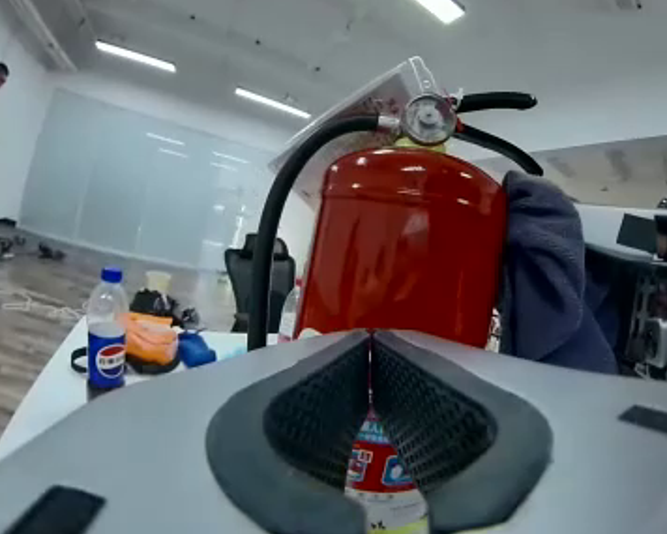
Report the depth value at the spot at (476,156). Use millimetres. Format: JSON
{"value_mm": 2741}
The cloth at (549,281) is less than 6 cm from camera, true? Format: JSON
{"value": false}
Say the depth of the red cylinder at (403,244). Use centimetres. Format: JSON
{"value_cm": 13.7}
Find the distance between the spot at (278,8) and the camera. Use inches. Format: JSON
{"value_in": 104.1}
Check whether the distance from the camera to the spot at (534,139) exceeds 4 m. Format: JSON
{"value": false}
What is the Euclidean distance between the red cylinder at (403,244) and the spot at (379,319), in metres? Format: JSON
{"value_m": 0.039}
